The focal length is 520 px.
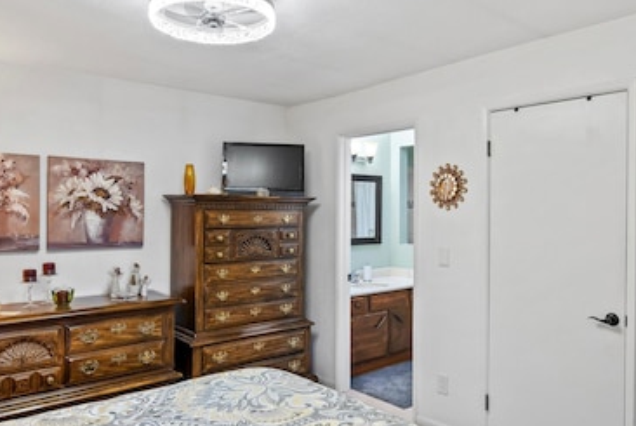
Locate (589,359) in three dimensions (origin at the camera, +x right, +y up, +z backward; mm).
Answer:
(1397, -748, -2558)

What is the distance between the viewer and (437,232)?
335 cm

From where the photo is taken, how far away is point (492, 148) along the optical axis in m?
3.02

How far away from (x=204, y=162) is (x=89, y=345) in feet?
5.34

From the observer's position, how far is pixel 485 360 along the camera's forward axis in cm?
305

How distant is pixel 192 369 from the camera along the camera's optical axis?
3.64 m

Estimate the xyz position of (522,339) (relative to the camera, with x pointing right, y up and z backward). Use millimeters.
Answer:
(1162, -719, -2857)

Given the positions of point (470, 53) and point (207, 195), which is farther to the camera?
point (207, 195)

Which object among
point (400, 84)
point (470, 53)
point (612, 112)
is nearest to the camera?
point (612, 112)

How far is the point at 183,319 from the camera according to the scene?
3.89 m

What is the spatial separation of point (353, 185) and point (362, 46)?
2.41m

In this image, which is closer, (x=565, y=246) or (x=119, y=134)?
(x=565, y=246)

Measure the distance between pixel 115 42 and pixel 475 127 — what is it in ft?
6.94

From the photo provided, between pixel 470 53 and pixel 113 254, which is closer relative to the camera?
pixel 470 53

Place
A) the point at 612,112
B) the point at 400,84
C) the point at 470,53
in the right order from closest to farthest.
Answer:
the point at 612,112, the point at 470,53, the point at 400,84

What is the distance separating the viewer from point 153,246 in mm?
3966

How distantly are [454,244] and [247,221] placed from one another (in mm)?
1516

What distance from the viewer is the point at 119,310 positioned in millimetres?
3285

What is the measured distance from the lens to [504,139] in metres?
2.95

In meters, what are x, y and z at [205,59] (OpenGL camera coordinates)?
(-0.68, 0.95, -3.30)

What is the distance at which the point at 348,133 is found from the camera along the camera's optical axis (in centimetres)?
406

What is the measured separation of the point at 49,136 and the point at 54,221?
559 millimetres

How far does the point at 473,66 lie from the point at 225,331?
2.45 m
